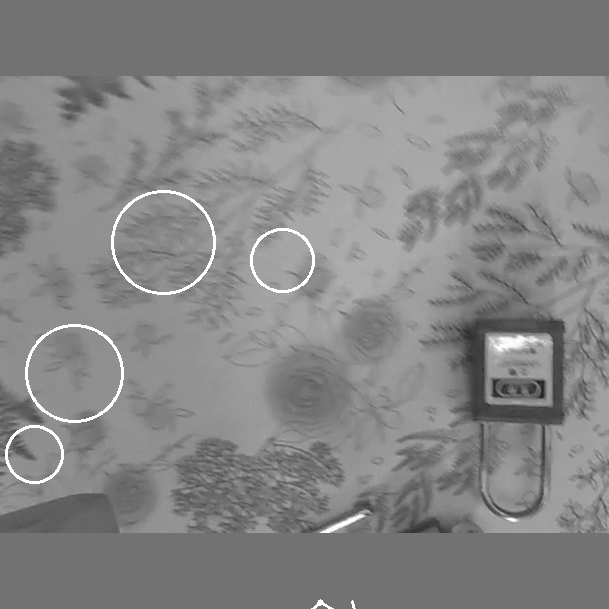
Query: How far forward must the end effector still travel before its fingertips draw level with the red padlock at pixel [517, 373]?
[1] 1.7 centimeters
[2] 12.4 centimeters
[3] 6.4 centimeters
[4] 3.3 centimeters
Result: [2] 12.4 centimeters
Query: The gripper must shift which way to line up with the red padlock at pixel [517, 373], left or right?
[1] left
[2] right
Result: [2] right
